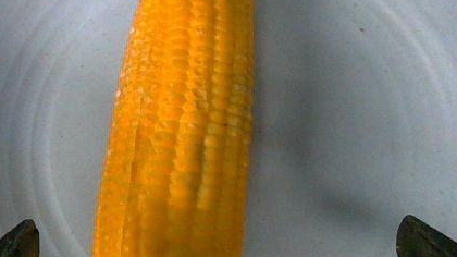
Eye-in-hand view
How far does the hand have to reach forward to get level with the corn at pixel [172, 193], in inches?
1.2 inches ahead.

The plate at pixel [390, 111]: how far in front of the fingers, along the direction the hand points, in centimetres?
8.7 centimetres.

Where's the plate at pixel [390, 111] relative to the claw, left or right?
I'm going with right.

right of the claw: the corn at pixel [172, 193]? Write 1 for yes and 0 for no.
0

